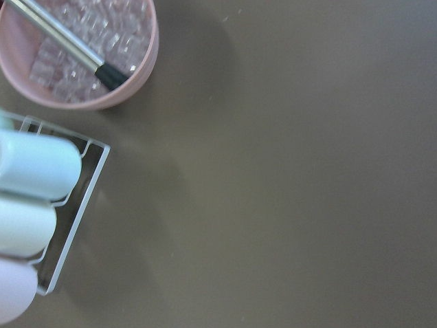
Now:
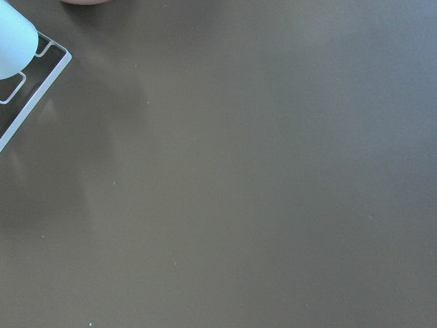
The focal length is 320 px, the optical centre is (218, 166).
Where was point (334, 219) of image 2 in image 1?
[424, 200]
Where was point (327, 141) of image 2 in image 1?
[407, 117]
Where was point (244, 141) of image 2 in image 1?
[315, 132]
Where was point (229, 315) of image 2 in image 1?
[322, 305]
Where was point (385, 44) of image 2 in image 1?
out of view
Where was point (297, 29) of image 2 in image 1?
out of view
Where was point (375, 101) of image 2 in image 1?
out of view
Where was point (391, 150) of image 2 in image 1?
out of view
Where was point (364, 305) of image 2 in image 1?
out of view
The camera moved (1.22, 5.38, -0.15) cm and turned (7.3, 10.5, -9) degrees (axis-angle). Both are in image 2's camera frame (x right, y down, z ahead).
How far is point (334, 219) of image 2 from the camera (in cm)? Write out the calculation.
Same point in image 1: (424, 200)
Lens distortion: small
With the camera's turn undone = (424, 200) rotated by (-7.3, -10.5, 9) degrees = (343, 263)
Parallax in y = 263 − 219 = 44 px
Pixels from centre = 263 − 166 = 97 px
Depth = (focal length × move down − pixels from centre × move ahead) / parallax = (320 × 5.38 − 97 × (-0.15)) / 44 = (1721.6 − (-14.55)) / 44 = 1736.15 / 44 = 39.5 cm
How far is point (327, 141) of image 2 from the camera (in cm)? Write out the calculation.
Same point in image 1: (407, 117)
Lens distortion: small
With the camera's turn undone = (407, 117) rotated by (-7.3, -10.5, 9) degrees = (336, 183)
Parallax in y = 183 − 141 = 42 px
Pixels from centre = 183 − 166 = 17 px
Depth = (focal length × move down − pixels from centre × move ahead) / parallax = (320 × 5.38 − 17 × (-0.15)) / 42 = (1721.6 − (-2.55)) / 42 = 1724.15 / 42 = 41.1 cm
